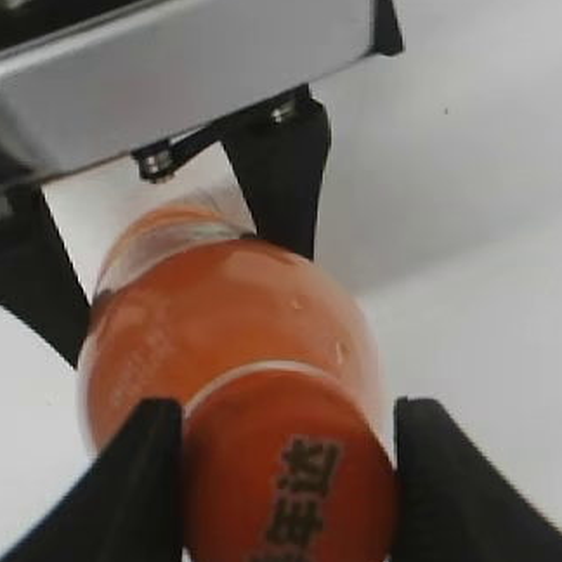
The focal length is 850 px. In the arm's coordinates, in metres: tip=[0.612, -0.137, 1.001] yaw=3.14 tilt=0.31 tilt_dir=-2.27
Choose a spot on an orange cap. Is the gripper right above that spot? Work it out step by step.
Orange cap: pixel (292, 505)
Going straight down, the gripper lands at: (290, 469)
Error right in the picture: about -0.003 m
Error up in the picture: about 0.000 m
Picture right, in the arm's axes = (cos(yaw), sin(yaw)) = (cos(3.14), sin(3.14)) = (-1.000, 0.002)
Picture up, in the arm's axes = (-sin(yaw), cos(yaw)) = (-0.002, -1.000)
Move = error right * picture right + error up * picture up = -0.003 * (-1.000, 0.002) + 0.000 * (-0.002, -1.000) = (0.003, 0.000) m
Goal = tip + move = (0.612, -0.137) + (0.003, 0.000) = (0.615, -0.137) m
Length of the move = sqrt(0.003^2 + 0.000^2) = 0.003 m
Lined up (within 0.02 m)? 0.003 < 0.02, so yes
